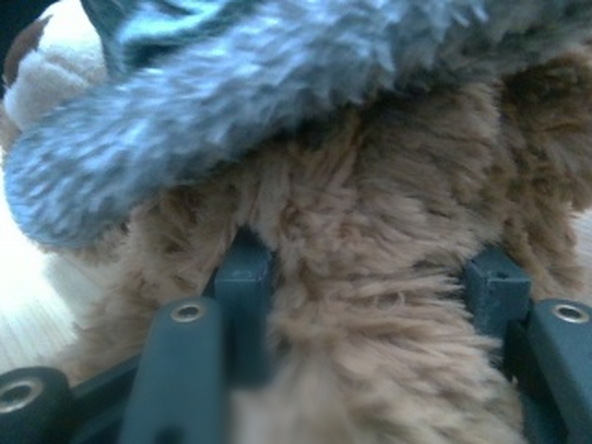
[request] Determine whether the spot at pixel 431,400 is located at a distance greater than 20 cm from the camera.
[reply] nope
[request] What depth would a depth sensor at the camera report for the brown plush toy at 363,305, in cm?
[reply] 7.8 cm
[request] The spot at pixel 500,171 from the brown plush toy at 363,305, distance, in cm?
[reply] 4.2 cm
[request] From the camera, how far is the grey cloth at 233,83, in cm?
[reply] 8.7 cm
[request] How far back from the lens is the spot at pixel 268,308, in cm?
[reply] 8.0 cm
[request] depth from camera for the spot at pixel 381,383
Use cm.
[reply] 7.1 cm
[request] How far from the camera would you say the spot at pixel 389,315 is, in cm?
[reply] 7.7 cm
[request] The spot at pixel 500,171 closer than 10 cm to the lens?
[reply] yep
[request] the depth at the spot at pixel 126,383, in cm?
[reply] 6.8 cm
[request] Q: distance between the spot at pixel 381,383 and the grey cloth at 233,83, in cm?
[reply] 6.7 cm
